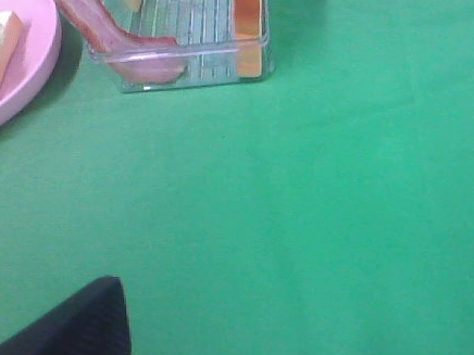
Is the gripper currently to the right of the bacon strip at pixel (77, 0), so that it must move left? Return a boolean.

True

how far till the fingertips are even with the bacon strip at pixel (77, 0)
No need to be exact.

30 centimetres.

